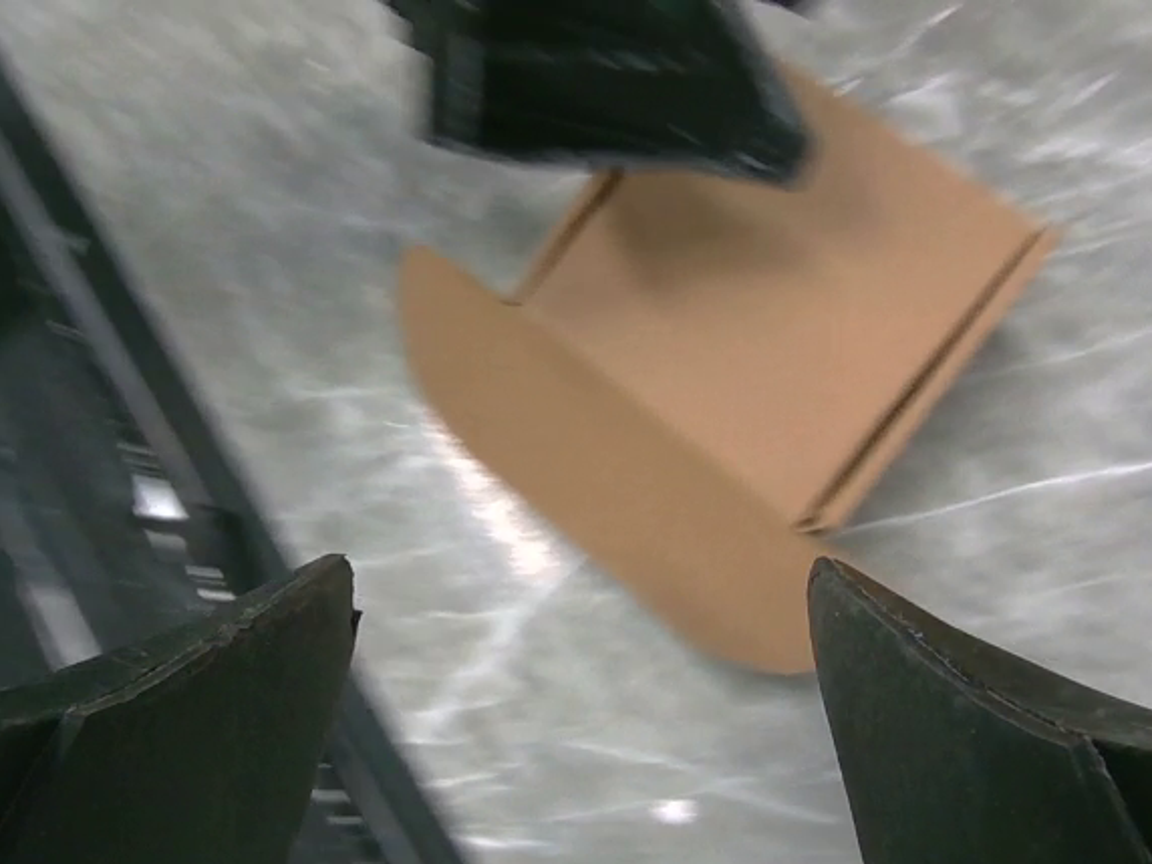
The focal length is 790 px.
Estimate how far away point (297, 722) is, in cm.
12.2
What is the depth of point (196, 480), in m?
0.321
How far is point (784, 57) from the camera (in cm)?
28.7
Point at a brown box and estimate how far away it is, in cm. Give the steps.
Pixel: (715, 357)
Edge pixels: (563, 531), (842, 99)
Size in the image = sqrt((842 - 563)^2 + (531 - 99)^2) = 514 px
True size ≈ 15.3 cm
Depth = focal length * true size / size in the image = 790 * 15.3 / 514 = 23.5 cm
